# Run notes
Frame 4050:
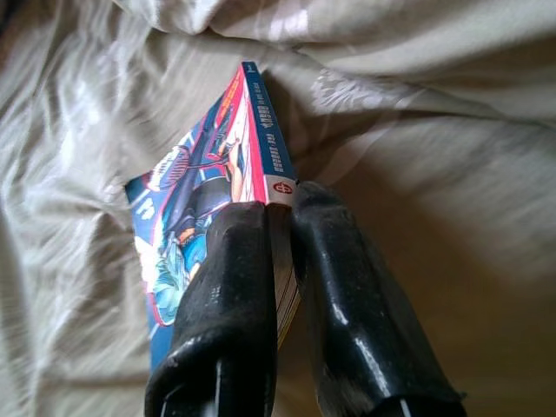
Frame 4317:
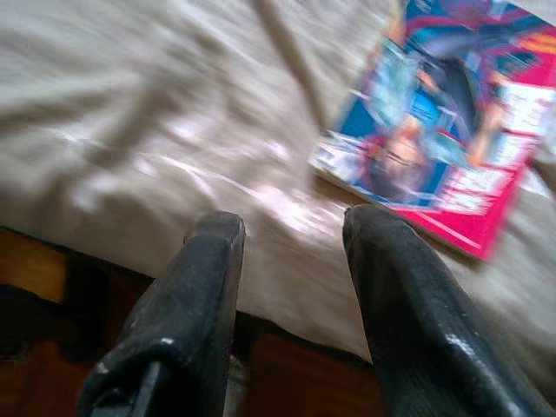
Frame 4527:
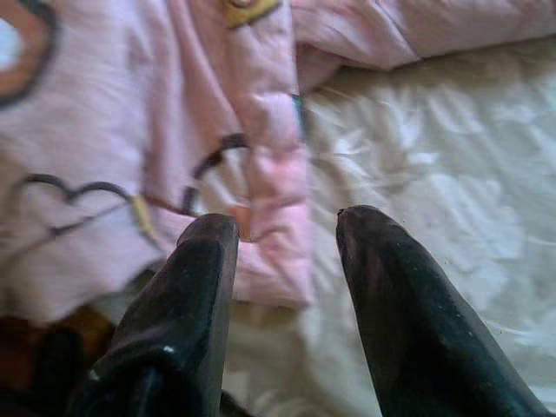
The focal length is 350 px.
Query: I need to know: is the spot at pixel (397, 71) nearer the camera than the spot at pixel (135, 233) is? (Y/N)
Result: N.
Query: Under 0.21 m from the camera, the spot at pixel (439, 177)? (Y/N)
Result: N.
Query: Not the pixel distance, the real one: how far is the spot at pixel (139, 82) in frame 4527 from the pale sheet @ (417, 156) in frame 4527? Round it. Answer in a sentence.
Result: The real-world distance between the spot at pixel (139, 82) in frame 4527 and the pale sheet @ (417, 156) in frame 4527 is approximately 0.21 m.
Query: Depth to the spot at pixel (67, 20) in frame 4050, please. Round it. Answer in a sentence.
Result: The camera's distance to the spot at pixel (67, 20) in frame 4050 comes out to 0.54 m.
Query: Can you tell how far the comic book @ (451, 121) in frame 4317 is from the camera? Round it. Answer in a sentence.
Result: The comic book @ (451, 121) in frame 4317 lies at roughly 0.26 m from the camera.
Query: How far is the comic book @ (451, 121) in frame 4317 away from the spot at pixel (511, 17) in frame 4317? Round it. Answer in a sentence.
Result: Measured in 3D, the distance from the comic book @ (451, 121) in frame 4317 to the spot at pixel (511, 17) in frame 4317 is 0.10 m.
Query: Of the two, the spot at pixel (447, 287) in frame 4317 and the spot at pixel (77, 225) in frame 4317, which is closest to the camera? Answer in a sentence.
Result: Of the spot at pixel (447, 287) in frame 4317 and the spot at pixel (77, 225) in frame 4317, the lower depth value goes to the spot at pixel (447, 287) in frame 4317.
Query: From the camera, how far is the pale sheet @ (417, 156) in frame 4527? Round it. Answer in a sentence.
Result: From the lens, the pale sheet @ (417, 156) in frame 4527 is about 0.27 m away.
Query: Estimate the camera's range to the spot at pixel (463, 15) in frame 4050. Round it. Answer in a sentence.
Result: The spot at pixel (463, 15) in frame 4050 sits 0.11 m from the camera.
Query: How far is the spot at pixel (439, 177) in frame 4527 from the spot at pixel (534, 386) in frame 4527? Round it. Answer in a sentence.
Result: distance from the spot at pixel (439, 177) in frame 4527 to the spot at pixel (534, 386) in frame 4527 is roughly 0.16 m
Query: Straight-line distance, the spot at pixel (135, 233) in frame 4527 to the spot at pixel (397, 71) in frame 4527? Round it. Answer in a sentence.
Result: Between the spot at pixel (135, 233) in frame 4527 and the spot at pixel (397, 71) in frame 4527, the distance is 0.24 m.
